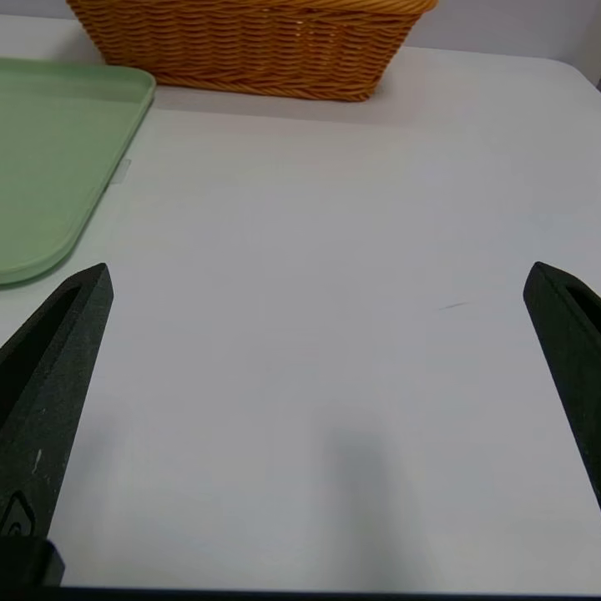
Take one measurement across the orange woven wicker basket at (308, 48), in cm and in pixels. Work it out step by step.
True size ≈ 23.4 cm
Edge pixels: (100, 50), (396, 50)
Size in pixels = 396 - 100 = 296 px
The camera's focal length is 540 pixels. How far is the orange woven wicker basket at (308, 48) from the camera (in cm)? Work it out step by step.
Depth = focal length * true size / size in pixels = 540 * 23.4 / 296 = 42.7 cm
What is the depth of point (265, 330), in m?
0.249
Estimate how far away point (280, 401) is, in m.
0.220
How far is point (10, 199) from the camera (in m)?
0.310
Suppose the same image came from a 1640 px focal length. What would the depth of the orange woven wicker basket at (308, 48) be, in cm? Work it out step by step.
Depth = focal length * true size / size in pixels = 1640 * 23.4 / 296 = 129.6 cm
